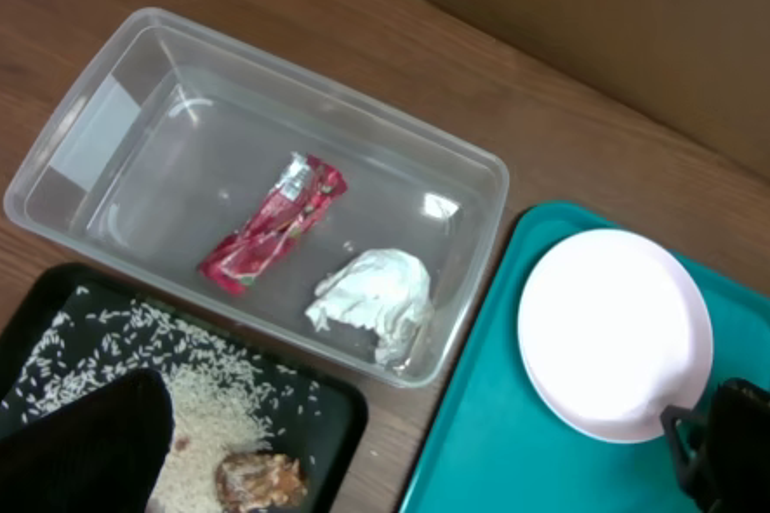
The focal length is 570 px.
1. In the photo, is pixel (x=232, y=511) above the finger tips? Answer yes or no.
No.
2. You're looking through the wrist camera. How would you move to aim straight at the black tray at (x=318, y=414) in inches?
4.0 inches to the left and 11.3 inches down in the gripper frame.
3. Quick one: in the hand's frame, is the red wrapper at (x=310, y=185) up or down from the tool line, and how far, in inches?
For the arm to point straight at the red wrapper at (x=310, y=185), its up/down shift in gripper coordinates is 5.0 inches down.
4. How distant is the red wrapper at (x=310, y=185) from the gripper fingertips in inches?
roughly 15.8 inches
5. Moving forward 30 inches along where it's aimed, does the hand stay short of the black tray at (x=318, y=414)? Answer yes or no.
No.
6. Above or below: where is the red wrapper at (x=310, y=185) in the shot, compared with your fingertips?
The red wrapper at (x=310, y=185) appears above the fingertips in the shot.
